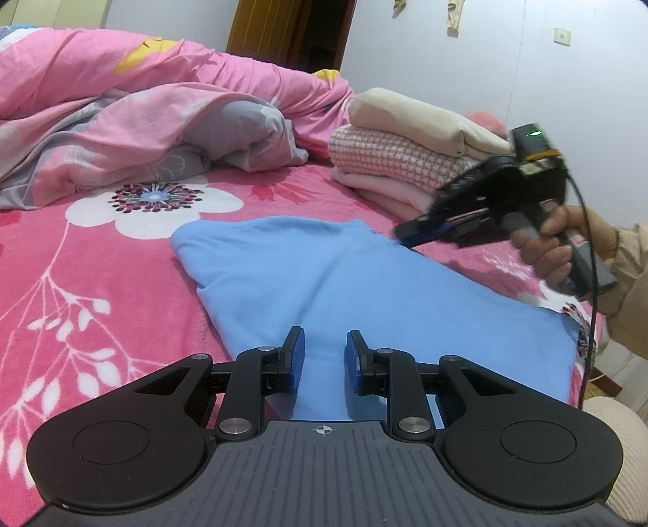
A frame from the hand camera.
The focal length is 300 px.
Q: Please identify which of the spot at pixel x=554, y=127 and the bed seen at x=81, y=283 is nearest the camera. Use a full sentence.
A: Out of the spot at pixel x=554, y=127 and the bed seen at x=81, y=283, closest to the camera is the bed seen at x=81, y=283.
Q: Quick one: depth of the spot at pixel x=384, y=282? Use a full sentence.
A: From the lens, the spot at pixel x=384, y=282 is about 23.5 cm away.
Q: Please compute the straight-line distance between the spot at pixel x=252, y=510 and the bed seen at x=81, y=283. Use a full sentence.
A: The estimated distance from the bed seen at x=81, y=283 to the spot at pixel x=252, y=510 is 23.2 cm.
Q: Looking at this photo, what's the depth of the spot at pixel x=545, y=176? Tell me briefly.
A: The depth of the spot at pixel x=545, y=176 is 22.6 cm.
Q: Looking at this photo, what's the depth of the spot at pixel x=123, y=365? Use a full sentence.
A: Along the camera's viewing axis, the spot at pixel x=123, y=365 is 13.2 cm out.
Q: I want to know how far the spot at pixel x=314, y=105 is from the camera. Use a full sentence.
A: From the lens, the spot at pixel x=314, y=105 is about 70.8 cm away.
